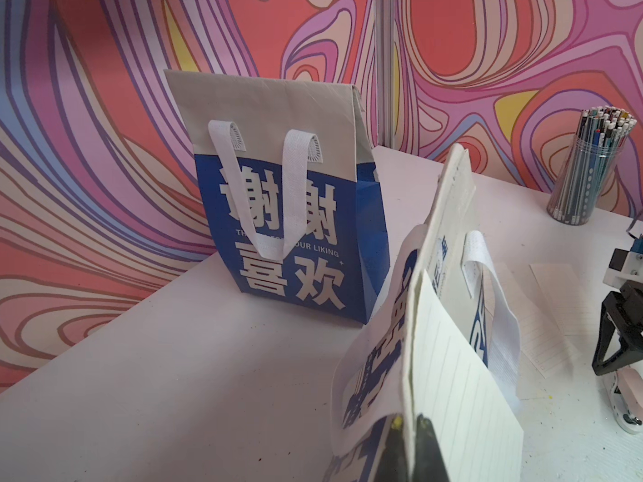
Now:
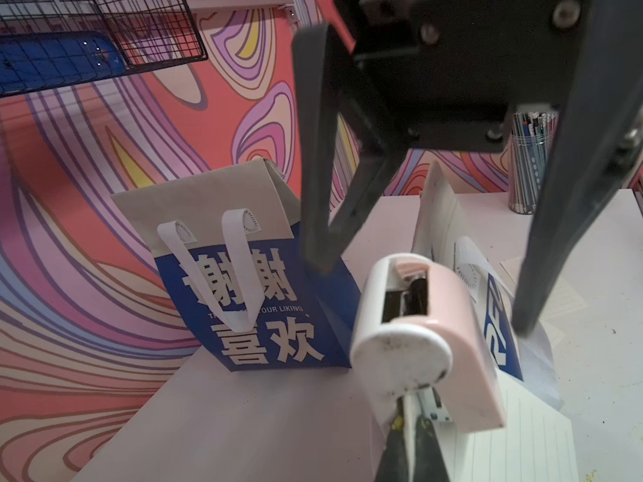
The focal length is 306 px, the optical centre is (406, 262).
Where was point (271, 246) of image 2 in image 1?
[328, 183]
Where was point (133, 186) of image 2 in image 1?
[176, 65]
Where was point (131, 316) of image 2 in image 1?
[147, 205]
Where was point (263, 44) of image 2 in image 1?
out of view
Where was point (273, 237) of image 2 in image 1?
[333, 174]
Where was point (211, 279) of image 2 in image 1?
[249, 195]
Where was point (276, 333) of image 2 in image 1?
[302, 270]
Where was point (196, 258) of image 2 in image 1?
[241, 169]
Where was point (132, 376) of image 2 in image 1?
[137, 266]
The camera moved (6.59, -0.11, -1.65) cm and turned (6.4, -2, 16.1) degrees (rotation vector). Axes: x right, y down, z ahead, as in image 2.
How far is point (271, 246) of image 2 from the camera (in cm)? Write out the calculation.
In image 1: (328, 183)
Lens distortion: small
Without the rotation = (328, 183) rotated by (-6.4, 2, -16.1) degrees = (327, 241)
Parallax in x = 327 - 271 = 56 px
Pixels from centre = 327 - 406 = -79 px
Depth = (focal length * move right - pixels from centre * move ahead) / parallax = (306 * 6.59 - (-79) * (-1.65)) / 56 = (2016.54 - 130.35) / 56 = 1886.19 / 56 = 33.7 cm
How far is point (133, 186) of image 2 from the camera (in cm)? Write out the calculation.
In image 1: (176, 65)
Lens distortion: small, but non-square pixels can throw off triangulation
Estimated depth ≈ 46.0 cm
